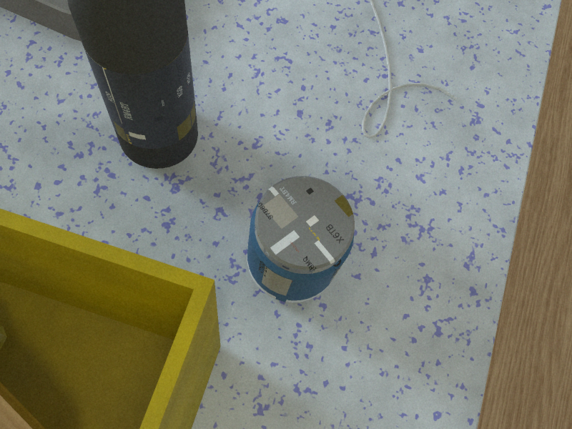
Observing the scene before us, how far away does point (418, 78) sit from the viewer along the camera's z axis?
60.1 cm

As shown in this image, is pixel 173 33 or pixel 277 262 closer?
pixel 173 33

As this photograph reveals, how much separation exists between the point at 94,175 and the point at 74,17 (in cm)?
19.0

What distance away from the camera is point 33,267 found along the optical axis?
361 millimetres

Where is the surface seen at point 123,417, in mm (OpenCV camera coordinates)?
(-130, 162, 449)

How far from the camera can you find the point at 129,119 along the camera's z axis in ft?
1.489

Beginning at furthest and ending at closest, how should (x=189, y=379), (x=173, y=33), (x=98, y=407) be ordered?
(x=98, y=407) → (x=173, y=33) → (x=189, y=379)

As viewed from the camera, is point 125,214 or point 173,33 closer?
point 173,33

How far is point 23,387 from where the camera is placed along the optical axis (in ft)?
1.476

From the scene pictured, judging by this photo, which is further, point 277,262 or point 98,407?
point 98,407

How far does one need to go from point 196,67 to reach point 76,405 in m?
0.339

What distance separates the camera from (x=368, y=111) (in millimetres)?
576

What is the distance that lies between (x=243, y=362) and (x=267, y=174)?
0.178 metres

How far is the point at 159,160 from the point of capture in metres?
0.519

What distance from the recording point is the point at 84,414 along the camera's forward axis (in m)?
0.447

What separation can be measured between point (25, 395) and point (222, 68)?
353 mm

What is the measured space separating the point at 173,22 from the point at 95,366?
279 mm

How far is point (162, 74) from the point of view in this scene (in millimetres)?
406

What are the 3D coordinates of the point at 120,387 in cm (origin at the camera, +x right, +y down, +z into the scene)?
(-13.4, 14.1, 45.7)

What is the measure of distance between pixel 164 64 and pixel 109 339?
0.231 metres

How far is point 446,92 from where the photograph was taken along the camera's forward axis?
0.594 metres

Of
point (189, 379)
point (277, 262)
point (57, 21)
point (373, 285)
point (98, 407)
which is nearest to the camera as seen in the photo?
point (189, 379)

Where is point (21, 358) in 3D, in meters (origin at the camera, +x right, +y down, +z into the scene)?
(-0.215, 0.117, 0.458)
